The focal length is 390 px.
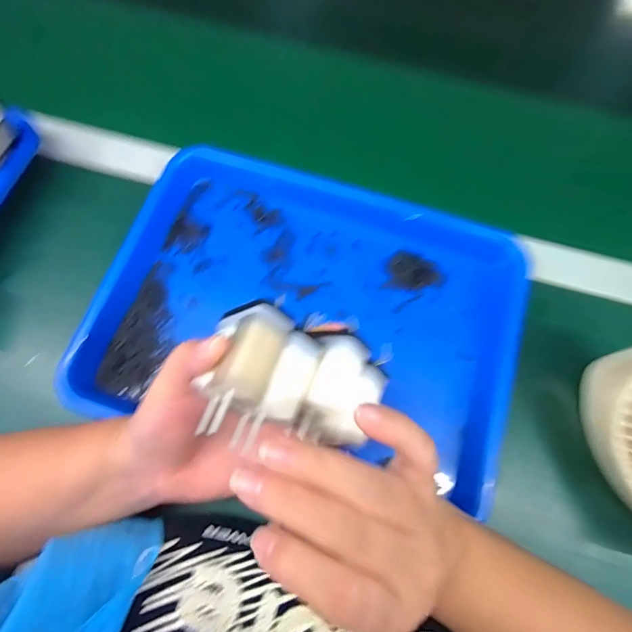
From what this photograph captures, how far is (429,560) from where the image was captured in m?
0.157

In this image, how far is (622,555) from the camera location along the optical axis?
0.293 metres

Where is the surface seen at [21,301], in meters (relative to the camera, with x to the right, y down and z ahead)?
(-0.280, -0.014, 0.370)

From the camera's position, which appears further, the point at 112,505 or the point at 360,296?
the point at 360,296

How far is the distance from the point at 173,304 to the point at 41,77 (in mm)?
636

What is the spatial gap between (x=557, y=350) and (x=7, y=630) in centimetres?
39.9

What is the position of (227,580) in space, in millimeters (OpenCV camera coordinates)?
(-47, 139, 204)

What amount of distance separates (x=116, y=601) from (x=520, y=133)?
24.69 inches

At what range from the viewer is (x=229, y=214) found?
0.366 meters

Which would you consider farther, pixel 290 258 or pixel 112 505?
pixel 290 258

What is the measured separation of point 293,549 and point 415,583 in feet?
0.171

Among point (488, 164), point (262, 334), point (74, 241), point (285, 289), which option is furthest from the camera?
point (488, 164)

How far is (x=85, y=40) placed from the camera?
2.230 feet

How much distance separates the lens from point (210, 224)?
1.190 feet

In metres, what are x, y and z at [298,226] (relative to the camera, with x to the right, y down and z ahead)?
(-0.017, -0.084, 0.363)

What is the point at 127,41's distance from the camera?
2.379 ft

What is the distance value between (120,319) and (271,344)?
19.1cm

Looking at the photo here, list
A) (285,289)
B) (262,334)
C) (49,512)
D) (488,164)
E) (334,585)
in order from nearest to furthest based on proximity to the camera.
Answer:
(334,585) → (262,334) → (49,512) → (285,289) → (488,164)

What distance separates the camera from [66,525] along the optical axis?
0.227 metres

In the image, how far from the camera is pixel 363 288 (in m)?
0.344

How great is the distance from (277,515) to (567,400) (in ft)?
0.976

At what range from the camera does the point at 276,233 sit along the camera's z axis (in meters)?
0.361
